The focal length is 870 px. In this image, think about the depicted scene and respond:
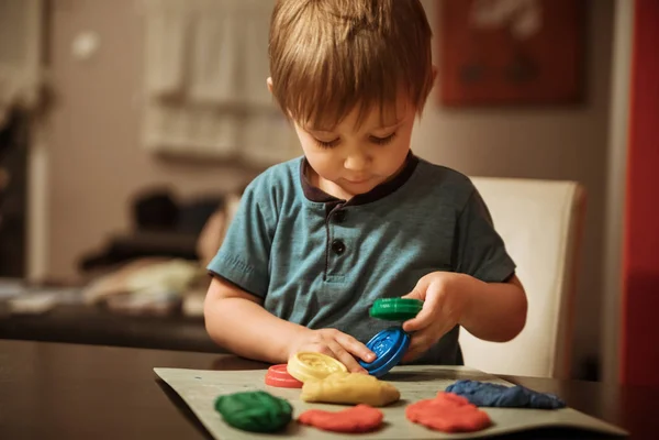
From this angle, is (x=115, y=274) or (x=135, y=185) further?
(x=135, y=185)

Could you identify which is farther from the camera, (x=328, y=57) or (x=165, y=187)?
(x=165, y=187)

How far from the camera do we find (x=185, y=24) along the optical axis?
179 inches

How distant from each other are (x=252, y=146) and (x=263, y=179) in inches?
145

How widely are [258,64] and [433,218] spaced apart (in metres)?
3.79

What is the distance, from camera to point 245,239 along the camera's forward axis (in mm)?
915

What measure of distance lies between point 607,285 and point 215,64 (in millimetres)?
3022

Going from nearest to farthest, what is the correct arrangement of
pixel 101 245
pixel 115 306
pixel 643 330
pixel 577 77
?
1. pixel 643 330
2. pixel 115 306
3. pixel 577 77
4. pixel 101 245

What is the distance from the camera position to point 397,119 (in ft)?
2.62

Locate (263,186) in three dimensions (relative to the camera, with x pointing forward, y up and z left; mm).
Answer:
(936, 36, 72)

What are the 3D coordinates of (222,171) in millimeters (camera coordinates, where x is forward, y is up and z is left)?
(4680, 264, 579)

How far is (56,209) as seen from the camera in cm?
476

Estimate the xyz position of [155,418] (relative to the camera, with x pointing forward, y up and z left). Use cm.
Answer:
(64, -15, 13)

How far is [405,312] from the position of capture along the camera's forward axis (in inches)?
29.9

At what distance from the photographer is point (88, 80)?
4684 mm

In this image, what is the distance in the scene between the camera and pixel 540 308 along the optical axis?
48.9 inches

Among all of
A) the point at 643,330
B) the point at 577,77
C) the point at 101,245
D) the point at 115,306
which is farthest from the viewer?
the point at 101,245

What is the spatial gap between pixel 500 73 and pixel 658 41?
263 centimetres

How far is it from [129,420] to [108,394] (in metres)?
0.09

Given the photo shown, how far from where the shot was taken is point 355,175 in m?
0.83

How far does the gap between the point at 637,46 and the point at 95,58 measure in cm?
369

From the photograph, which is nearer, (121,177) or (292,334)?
(292,334)

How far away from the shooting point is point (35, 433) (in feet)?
1.96
